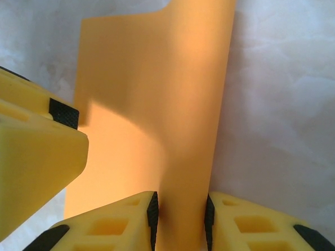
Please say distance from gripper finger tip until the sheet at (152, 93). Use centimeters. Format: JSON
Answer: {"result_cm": 5.0}
